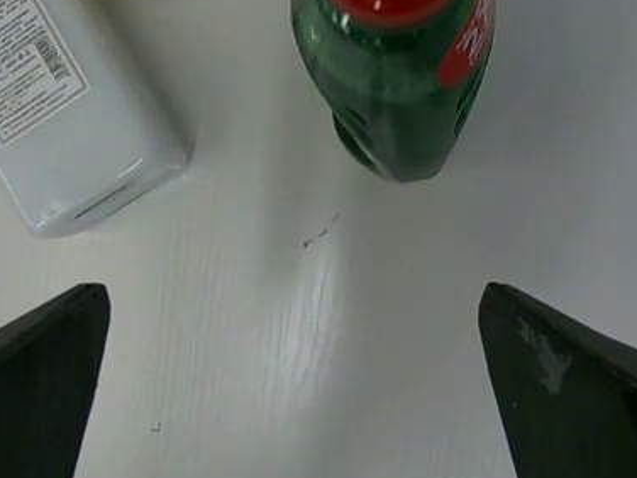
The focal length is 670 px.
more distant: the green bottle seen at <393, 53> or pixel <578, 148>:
pixel <578, 148>
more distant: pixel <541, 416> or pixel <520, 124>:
pixel <520, 124>
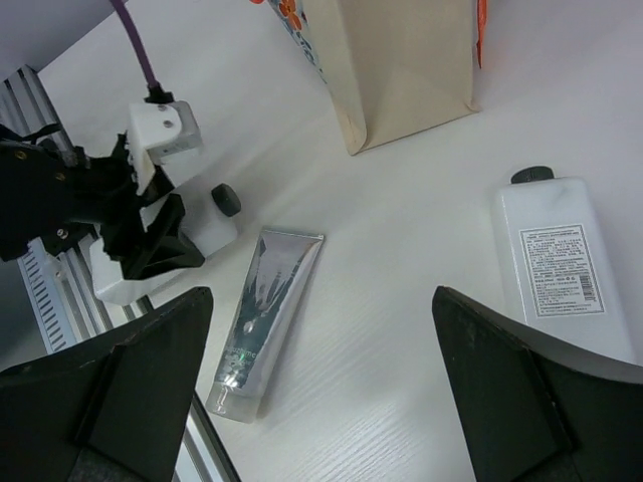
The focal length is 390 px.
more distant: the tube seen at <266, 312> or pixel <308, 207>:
pixel <308, 207>
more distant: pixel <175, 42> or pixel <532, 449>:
pixel <175, 42>
